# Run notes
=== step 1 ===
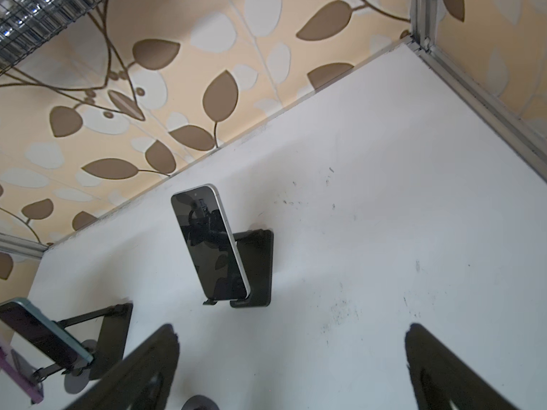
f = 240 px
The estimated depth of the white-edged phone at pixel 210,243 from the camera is 31.5 centimeters.
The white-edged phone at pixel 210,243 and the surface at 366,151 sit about 28.4 centimeters from each other.
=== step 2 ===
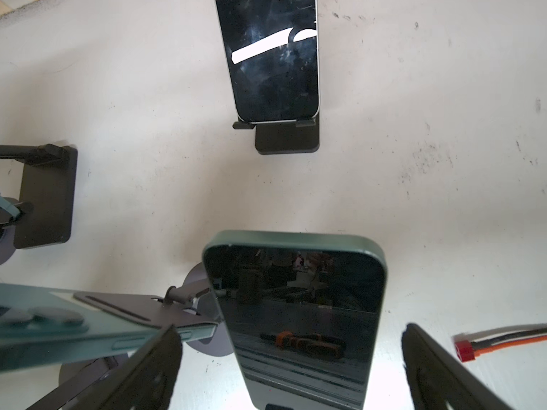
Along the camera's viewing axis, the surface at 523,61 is 23.2 centimeters out.
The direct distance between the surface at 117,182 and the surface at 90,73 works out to 17.9 centimeters.
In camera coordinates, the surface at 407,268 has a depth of 21.9 centimeters.
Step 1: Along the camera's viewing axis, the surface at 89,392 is 6.6 centimeters out.
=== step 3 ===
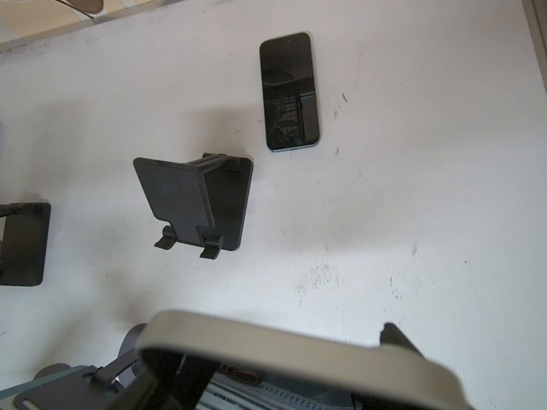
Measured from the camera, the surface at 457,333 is 25.5 centimeters away.
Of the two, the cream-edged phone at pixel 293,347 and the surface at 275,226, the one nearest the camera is the cream-edged phone at pixel 293,347.
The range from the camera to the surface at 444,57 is 28.9 centimeters.
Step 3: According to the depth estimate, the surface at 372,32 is 31.2 centimeters from the camera.
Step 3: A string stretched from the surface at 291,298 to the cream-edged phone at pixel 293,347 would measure 25.8 centimeters.
